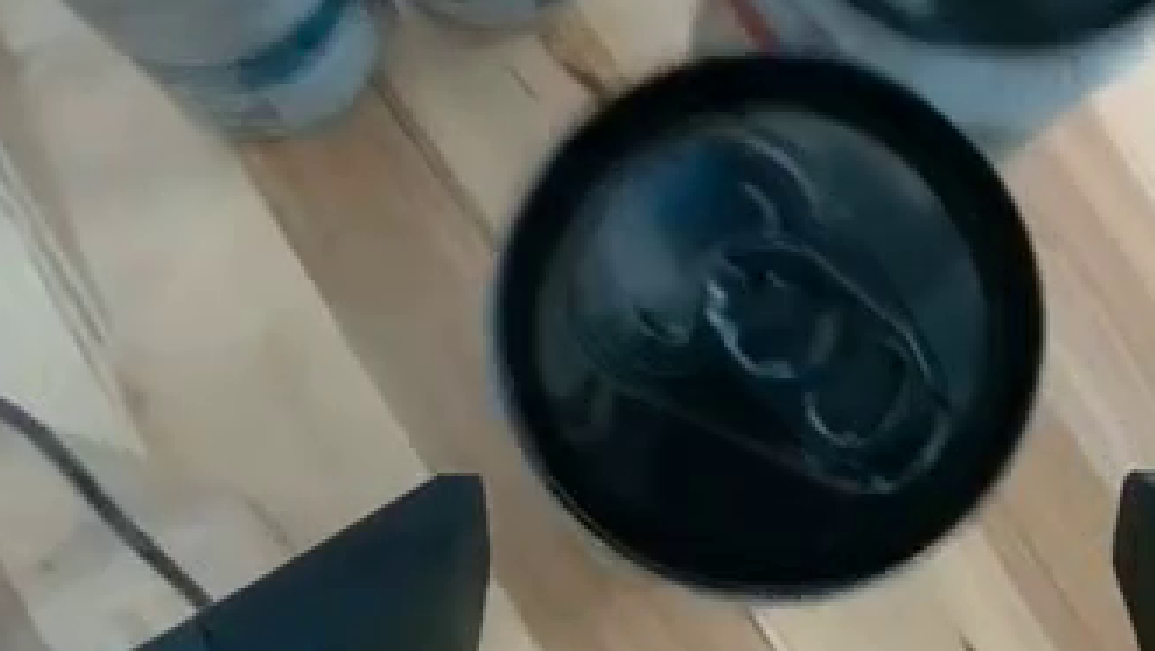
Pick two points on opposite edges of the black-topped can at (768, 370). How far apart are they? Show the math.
True span ≈ 5.9 cm
Edges: (768, 57), (768, 593)
Span in the image = 593 − 57 = 536 px
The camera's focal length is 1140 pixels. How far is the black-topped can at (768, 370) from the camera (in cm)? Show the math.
Depth = focal length × true span / span in the image = 1140 × 5.9 / 536 = 12.5 cm
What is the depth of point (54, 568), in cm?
24.8
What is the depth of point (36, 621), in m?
0.246
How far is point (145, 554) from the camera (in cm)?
25.0
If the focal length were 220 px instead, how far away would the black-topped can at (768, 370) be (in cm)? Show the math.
Depth = focal length × true span / span in the image = 220 × 5.9 / 536 = 2.4 cm
